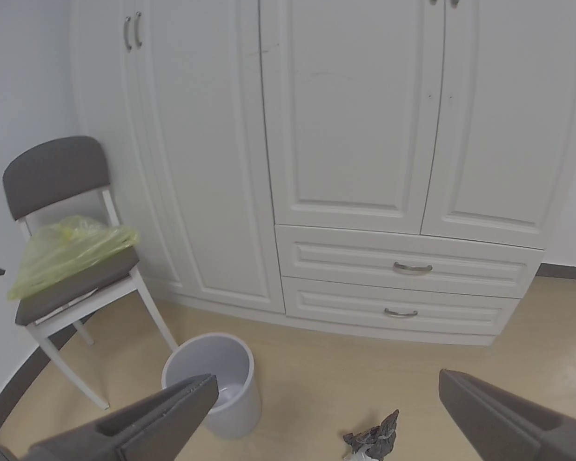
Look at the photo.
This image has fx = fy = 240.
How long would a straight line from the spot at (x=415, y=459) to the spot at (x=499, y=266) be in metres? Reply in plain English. The 3D distance between the spot at (x=415, y=459) and the spot at (x=499, y=266) comes to 0.588 meters.
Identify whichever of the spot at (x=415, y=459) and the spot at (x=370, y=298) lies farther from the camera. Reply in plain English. As for the spot at (x=415, y=459) and the spot at (x=370, y=298), the farther away is the spot at (x=370, y=298).
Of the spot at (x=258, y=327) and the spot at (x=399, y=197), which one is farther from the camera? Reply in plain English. Between the spot at (x=399, y=197) and the spot at (x=258, y=327), the one lying at greater depth is the spot at (x=258, y=327).
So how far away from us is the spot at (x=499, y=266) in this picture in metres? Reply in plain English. In this image, the depth of the spot at (x=499, y=266) is roughly 0.515 meters.
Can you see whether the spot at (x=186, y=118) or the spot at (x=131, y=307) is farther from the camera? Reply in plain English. For the spot at (x=186, y=118) versus the spot at (x=131, y=307), the deeper object is the spot at (x=131, y=307).
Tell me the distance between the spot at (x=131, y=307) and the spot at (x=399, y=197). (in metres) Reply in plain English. The estimated distance from the spot at (x=399, y=197) to the spot at (x=131, y=307) is 1.254 meters.
